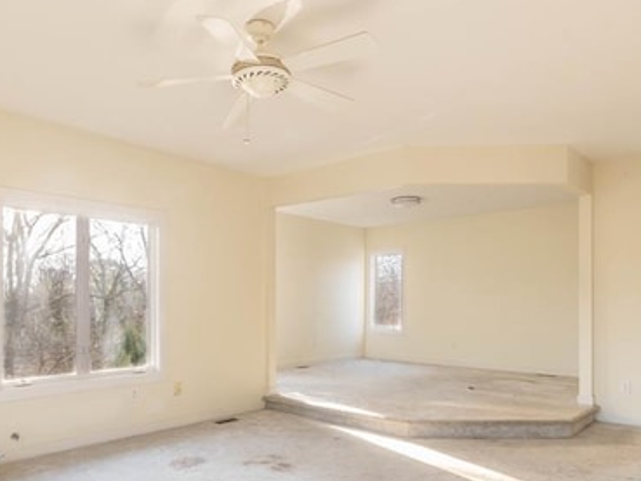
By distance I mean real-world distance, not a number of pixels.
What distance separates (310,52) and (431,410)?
3.84 m

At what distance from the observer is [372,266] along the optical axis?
31.3 feet

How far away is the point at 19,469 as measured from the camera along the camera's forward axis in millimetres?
3491

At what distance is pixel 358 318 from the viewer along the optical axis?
938cm

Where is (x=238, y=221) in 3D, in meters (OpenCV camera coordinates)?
(-0.93, -0.20, 5.72)

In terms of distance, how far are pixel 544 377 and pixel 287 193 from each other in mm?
4444

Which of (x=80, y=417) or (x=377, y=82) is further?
(x=80, y=417)

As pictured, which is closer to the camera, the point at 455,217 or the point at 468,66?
the point at 468,66

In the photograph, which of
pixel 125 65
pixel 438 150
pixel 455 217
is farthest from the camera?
pixel 455 217

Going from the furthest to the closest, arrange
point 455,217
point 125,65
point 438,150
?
1. point 455,217
2. point 438,150
3. point 125,65

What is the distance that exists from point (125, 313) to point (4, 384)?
1.19 m

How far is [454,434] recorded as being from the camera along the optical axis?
4.67 meters

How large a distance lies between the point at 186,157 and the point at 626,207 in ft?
14.7

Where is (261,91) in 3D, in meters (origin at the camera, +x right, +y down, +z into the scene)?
(-0.31, -0.76, 2.70)

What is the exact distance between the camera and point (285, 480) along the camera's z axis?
3.50 m

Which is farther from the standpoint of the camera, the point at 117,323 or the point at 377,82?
the point at 117,323

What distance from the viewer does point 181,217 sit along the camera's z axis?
5.09m

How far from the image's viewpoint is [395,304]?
9213 mm

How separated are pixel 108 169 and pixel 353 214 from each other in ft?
14.2

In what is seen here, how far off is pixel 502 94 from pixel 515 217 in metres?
4.58

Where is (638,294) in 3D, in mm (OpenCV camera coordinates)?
(3156, 556, 5336)

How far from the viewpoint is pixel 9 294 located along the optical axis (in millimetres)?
3818

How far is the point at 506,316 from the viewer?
7.91m
